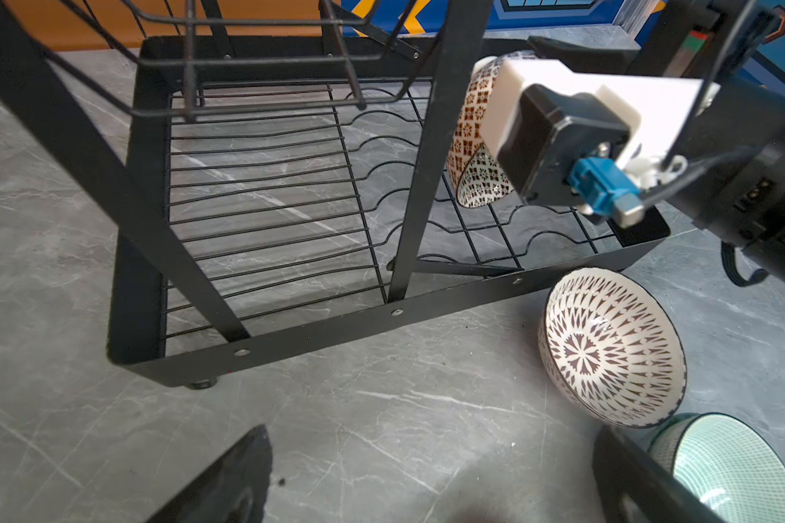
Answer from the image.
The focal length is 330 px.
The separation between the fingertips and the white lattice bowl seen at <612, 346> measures 25.6 centimetres.
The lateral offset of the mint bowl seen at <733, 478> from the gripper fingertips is 21.8 centimetres right.
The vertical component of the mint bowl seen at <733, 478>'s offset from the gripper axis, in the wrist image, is 15.5 centimetres down.
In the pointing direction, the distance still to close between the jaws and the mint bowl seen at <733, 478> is 8.3 centimetres.
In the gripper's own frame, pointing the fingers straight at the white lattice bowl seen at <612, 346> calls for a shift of 16.0 centimetres right and 11.2 centimetres down.
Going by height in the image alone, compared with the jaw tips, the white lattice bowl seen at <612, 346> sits higher.
